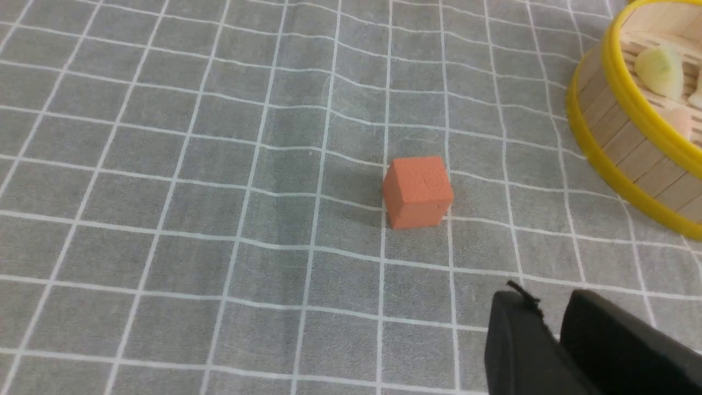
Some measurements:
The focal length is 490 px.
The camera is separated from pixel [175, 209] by 12.5in.
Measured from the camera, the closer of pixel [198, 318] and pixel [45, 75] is pixel [198, 318].
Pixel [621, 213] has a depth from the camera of 15.1in.
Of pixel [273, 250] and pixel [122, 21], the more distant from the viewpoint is pixel [122, 21].
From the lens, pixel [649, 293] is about 13.9in away.
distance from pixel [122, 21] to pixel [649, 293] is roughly 17.6in
